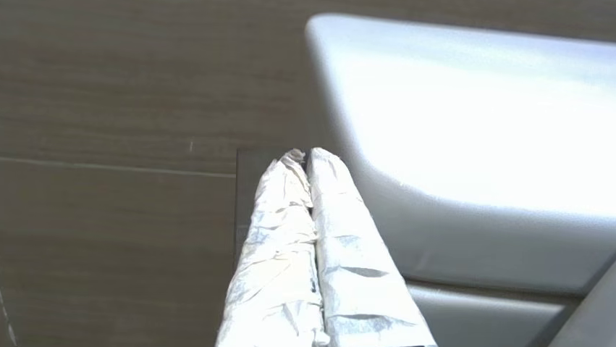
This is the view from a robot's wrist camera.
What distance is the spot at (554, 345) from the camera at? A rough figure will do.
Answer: 0.15m, roughly.
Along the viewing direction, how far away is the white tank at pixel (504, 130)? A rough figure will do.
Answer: Roughly 0.17m.
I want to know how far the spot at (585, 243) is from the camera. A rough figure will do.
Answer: Looks like 0.14m.
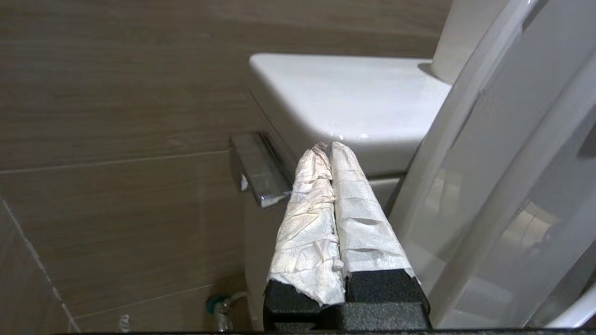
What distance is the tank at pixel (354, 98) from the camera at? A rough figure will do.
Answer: 0.24m, roughly.
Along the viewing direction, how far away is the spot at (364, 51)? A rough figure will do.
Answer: Roughly 0.50m.
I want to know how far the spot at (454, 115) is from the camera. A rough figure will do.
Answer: Looks like 0.16m.
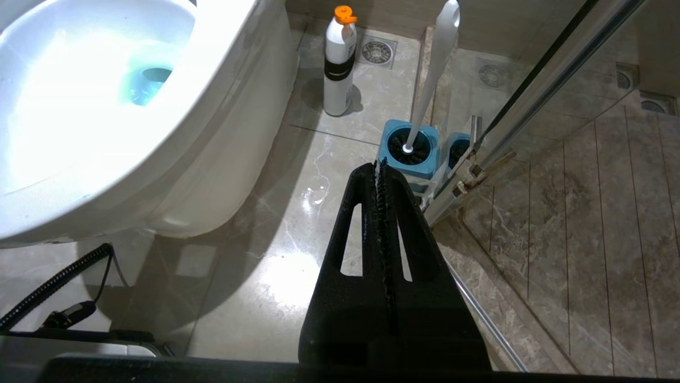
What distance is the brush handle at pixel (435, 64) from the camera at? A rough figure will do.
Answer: 0.43m, roughly.
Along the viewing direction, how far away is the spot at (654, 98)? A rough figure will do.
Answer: Roughly 0.92m.
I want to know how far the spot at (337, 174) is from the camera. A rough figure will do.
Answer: Looks like 0.78m.
